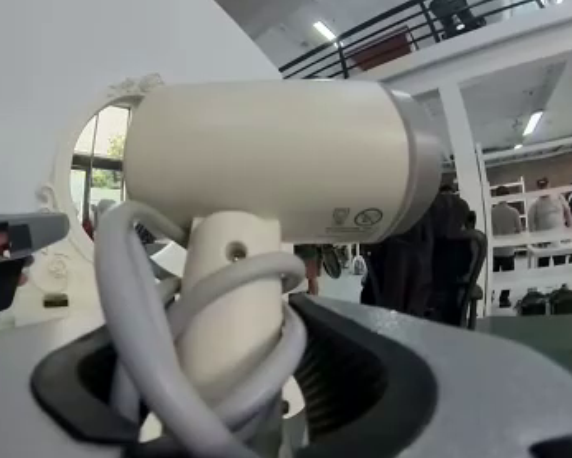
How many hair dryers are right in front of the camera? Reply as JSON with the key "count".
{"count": 1}
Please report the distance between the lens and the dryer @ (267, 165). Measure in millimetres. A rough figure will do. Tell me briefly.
Estimated at 92 mm.
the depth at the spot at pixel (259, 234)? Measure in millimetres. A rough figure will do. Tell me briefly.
Maybe 98 mm.
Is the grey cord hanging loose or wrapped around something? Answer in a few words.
Wrapped around the handle
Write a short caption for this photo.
Cream hair dryer in a bright indoor space
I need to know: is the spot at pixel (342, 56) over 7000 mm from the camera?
no
